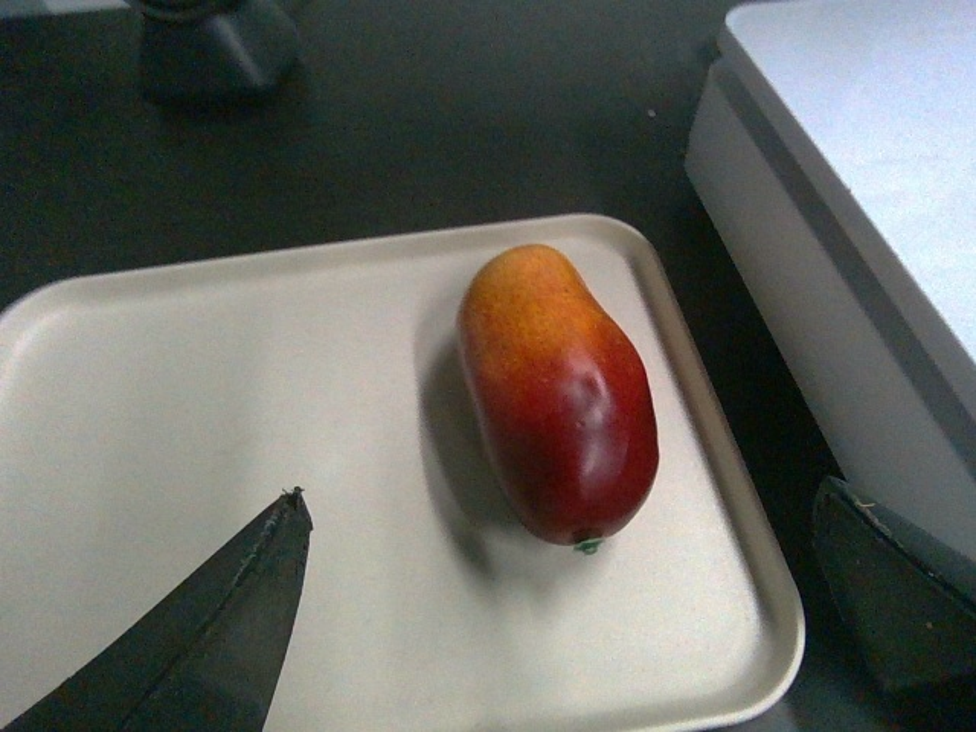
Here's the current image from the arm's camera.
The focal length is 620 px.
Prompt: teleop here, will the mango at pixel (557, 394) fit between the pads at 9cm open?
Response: Yes.

